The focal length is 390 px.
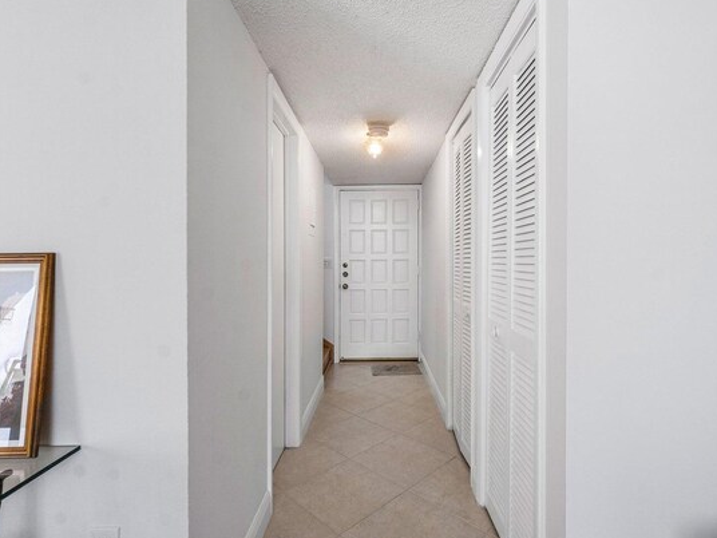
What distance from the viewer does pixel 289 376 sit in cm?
273

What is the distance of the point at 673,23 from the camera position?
2.33 feet

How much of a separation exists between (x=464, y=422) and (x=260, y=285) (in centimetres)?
163

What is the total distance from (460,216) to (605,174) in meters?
1.73

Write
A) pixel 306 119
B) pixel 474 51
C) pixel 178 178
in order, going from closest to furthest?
pixel 178 178 < pixel 474 51 < pixel 306 119

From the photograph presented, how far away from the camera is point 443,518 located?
6.32ft

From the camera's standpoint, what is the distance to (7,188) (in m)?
1.18

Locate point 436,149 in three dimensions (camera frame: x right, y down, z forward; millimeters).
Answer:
(709, -1077, 3414)

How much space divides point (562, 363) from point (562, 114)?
0.69 meters

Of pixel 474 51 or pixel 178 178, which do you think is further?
pixel 474 51

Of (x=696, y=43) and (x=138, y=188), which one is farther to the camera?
(x=138, y=188)

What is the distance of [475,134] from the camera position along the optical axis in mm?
2081

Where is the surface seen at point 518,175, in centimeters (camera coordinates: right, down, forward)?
(63, -36, 147)

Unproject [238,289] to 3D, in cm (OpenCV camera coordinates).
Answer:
(-47, 8, 158)

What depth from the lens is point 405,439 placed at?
2.80 metres

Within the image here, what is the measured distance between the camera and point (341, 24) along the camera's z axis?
1590 mm

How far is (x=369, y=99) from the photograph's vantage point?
2340 mm

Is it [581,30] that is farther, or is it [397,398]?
[397,398]

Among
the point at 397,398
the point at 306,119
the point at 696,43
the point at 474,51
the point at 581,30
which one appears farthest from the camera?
the point at 397,398

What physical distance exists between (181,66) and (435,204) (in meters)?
2.84

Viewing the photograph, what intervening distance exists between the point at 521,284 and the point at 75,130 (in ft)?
5.08

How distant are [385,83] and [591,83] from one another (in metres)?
1.39

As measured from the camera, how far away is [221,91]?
139cm
